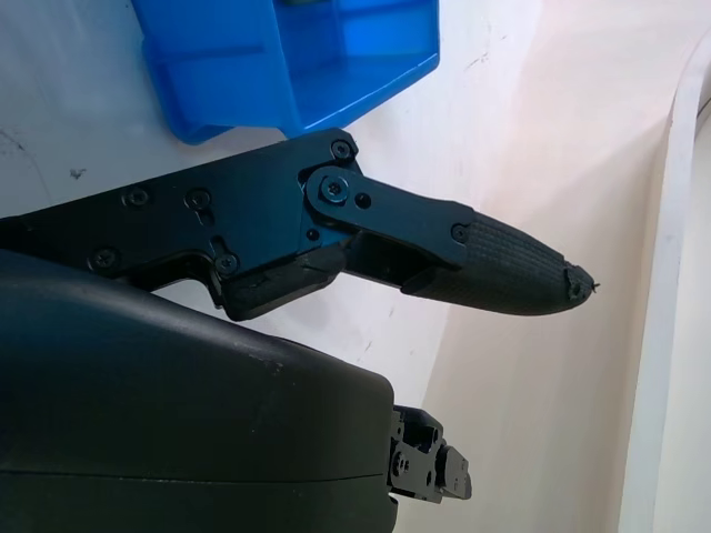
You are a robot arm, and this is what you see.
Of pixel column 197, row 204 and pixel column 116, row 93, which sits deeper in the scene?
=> pixel column 116, row 93
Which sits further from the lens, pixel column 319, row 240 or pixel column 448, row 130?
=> pixel column 448, row 130
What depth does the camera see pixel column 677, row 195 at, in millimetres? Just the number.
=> 673
